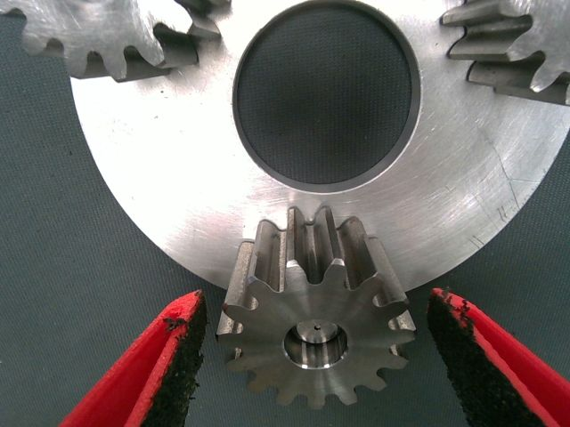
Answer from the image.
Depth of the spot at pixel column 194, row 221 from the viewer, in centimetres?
~10.5 cm
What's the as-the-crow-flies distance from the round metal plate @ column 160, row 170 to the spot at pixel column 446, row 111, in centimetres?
~8.1 cm
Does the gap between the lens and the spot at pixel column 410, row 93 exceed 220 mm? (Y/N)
N
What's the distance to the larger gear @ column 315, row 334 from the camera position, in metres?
~0.091 m
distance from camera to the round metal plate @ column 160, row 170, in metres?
~0.098 m
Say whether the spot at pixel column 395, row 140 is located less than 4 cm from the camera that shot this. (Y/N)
N
